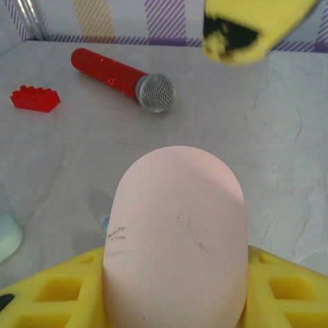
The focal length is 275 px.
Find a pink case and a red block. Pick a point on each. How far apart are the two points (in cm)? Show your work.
Pink case: at (177, 203), depth ≈ 7.9 cm
Red block: at (35, 99), depth ≈ 39.8 cm
Difference across the image ≈ 22.7 cm
Depth difference = 39.8 - 7.9 = 31.9 cm
Total distance = √(difference across the image² + depth difference²) = √(22.7² + 31.9²) = 39.2 cm
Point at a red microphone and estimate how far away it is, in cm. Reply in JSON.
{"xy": [121, 73], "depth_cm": 39.5}
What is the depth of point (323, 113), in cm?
35.0
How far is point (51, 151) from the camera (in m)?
0.337
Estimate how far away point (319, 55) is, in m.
0.466
